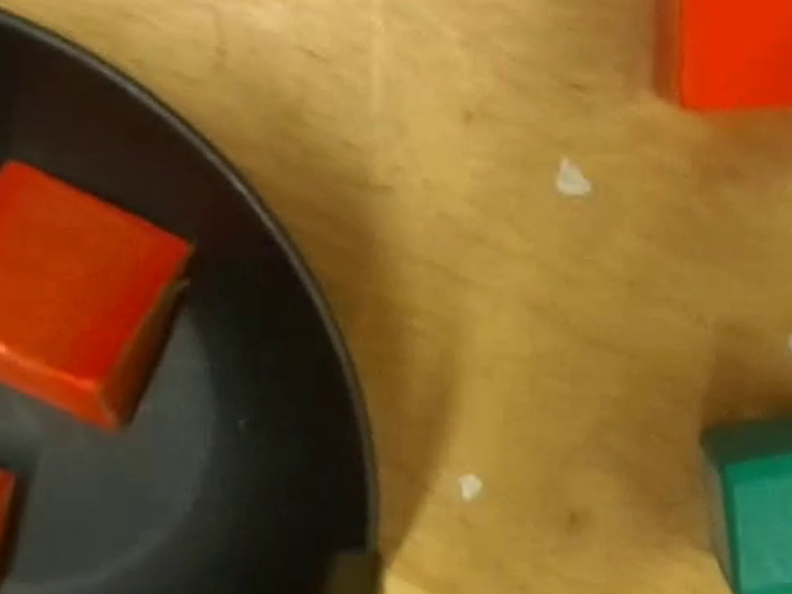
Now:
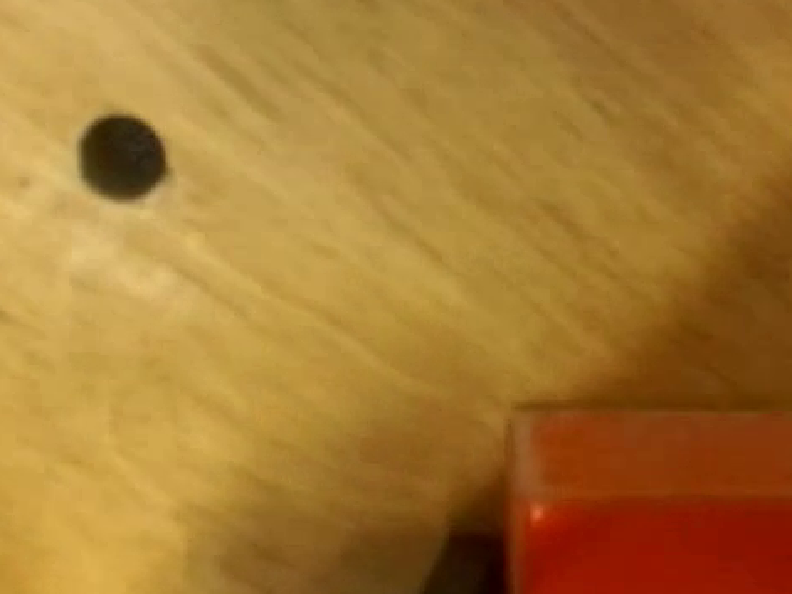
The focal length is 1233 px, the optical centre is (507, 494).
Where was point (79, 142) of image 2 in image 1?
out of view
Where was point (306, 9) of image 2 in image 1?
out of view
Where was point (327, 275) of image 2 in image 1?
out of view
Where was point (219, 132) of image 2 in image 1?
out of view
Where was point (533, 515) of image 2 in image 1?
out of view
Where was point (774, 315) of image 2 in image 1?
out of view
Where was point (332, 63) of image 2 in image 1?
out of view
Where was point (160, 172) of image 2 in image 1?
out of view
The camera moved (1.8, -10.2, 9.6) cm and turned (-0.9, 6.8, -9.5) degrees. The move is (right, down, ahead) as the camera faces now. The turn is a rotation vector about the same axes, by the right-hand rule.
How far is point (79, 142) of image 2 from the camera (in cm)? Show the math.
In image 1: out of view, so can't triangulate
Depth ~ 13.5 cm
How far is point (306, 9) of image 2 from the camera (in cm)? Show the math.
In image 1: out of view, so can't triangulate
Depth ~ 13.1 cm
